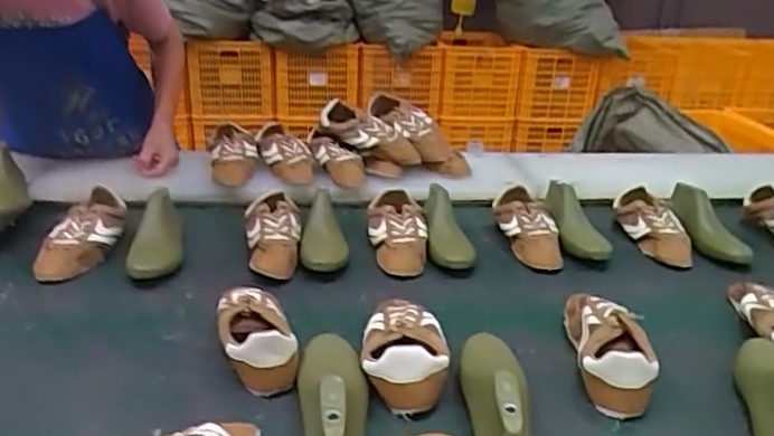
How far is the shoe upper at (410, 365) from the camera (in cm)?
86.9
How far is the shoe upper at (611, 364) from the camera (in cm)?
90.2
